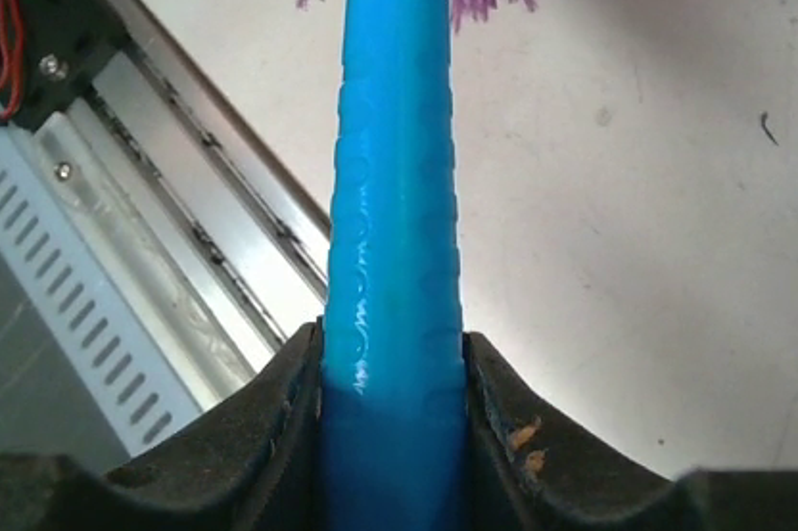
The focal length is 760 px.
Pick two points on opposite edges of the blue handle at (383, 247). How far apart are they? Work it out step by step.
Actual span ≈ 1.9 cm
Endpoints: (332, 247), (455, 247)
Apparent span = 455 − 332 = 123 px
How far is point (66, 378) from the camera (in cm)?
33.9
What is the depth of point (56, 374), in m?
0.34
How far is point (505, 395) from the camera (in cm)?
10.6
